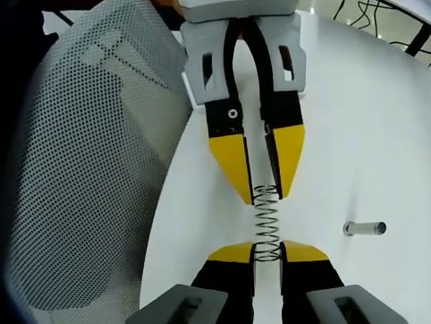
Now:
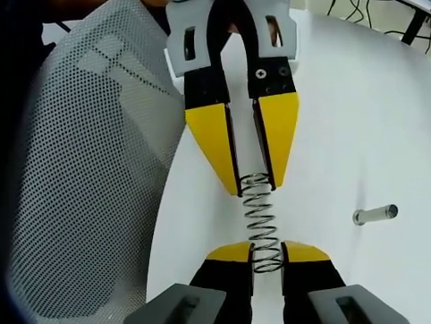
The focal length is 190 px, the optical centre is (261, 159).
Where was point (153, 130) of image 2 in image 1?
[153, 126]
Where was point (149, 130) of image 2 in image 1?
[149, 126]
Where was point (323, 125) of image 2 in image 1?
[322, 134]
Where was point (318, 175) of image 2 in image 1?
[313, 184]
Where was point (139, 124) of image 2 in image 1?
[139, 120]
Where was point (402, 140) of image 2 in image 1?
[398, 154]
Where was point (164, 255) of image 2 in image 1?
[160, 252]
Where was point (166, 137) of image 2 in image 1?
[165, 133]
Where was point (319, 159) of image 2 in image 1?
[315, 168]
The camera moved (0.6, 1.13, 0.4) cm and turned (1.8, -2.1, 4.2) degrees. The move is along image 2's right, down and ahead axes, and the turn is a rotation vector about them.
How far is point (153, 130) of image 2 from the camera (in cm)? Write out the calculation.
Same point in image 1: (153, 126)
Lens distortion: too large to triangulate
Estimated depth: about 20.8 cm
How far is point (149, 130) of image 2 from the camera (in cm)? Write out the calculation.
Same point in image 1: (149, 126)
Lens distortion: too large to triangulate
Estimated depth: about 20.2 cm
